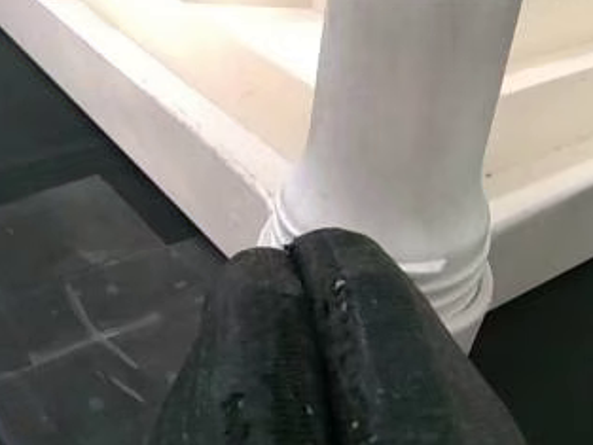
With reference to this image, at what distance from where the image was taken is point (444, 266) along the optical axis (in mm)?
138

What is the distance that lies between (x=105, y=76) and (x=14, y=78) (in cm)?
6.4

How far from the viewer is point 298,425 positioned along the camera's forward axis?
6.1cm

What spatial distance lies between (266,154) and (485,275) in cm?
6.2

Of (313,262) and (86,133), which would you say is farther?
(86,133)

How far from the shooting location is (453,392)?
0.065 m

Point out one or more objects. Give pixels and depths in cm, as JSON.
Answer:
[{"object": "leg", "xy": [402, 112], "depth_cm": 12.0}]

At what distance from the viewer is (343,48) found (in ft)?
0.393

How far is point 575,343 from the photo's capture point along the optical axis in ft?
0.617

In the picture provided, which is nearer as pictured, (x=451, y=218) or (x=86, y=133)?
(x=451, y=218)

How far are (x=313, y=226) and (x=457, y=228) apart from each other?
2.6cm

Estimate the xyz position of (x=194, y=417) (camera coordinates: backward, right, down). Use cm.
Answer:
(-6.3, -0.8, 1.6)

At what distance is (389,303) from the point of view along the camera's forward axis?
7.3 centimetres

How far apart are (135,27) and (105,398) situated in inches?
5.41

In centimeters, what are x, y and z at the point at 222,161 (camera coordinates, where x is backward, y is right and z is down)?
(-18.6, -1.8, -1.4)

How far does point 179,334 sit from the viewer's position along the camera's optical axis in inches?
6.89

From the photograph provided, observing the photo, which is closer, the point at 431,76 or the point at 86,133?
the point at 431,76

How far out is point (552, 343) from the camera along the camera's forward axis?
0.612 ft
